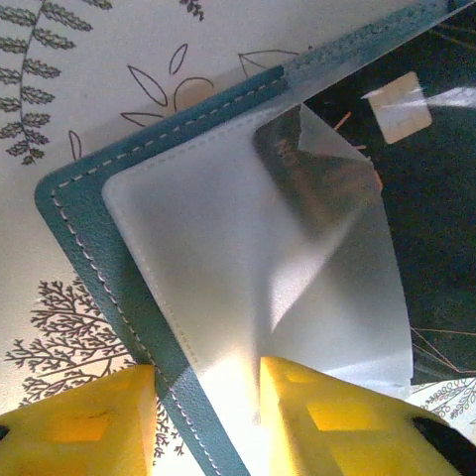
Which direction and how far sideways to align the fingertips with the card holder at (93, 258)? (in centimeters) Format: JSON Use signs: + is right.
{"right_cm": -2.4}
